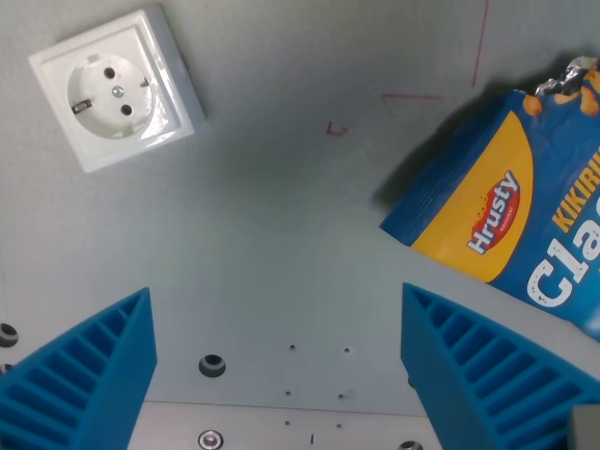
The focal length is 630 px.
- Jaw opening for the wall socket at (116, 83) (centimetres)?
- 7.8 cm
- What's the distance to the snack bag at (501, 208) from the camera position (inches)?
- 14.9 in
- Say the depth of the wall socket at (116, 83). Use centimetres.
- 35.8 cm
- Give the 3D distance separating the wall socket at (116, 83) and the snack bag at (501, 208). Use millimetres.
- 237 mm
